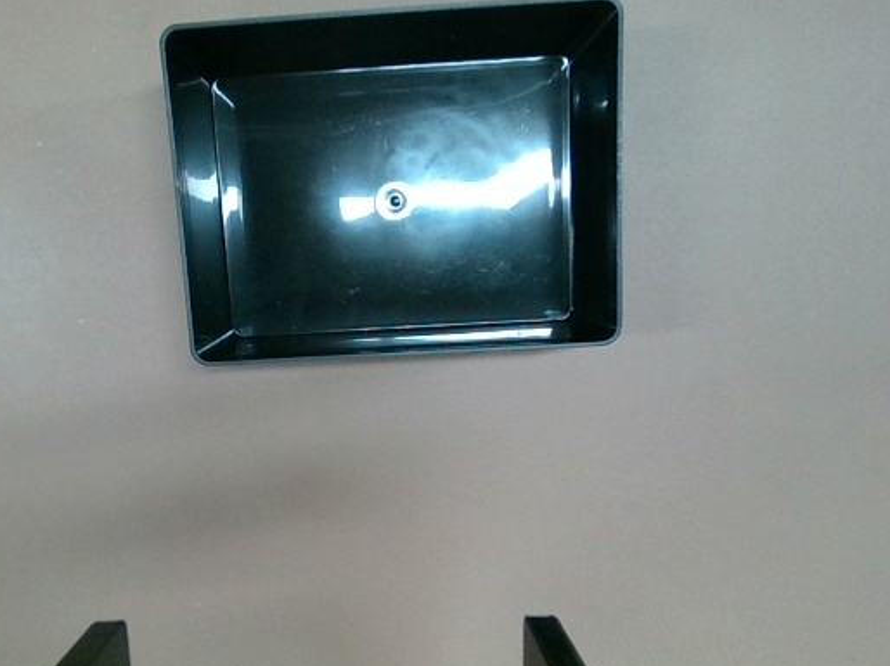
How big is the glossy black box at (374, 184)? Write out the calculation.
Physical span ≈ 33.3 cm
Edges: (178, 197), (617, 169)
Apparent span = √((617 − 178)² + (197 − 169)²) = 440 px
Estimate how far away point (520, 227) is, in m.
0.575
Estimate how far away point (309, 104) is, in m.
0.563
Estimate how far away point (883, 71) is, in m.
0.540
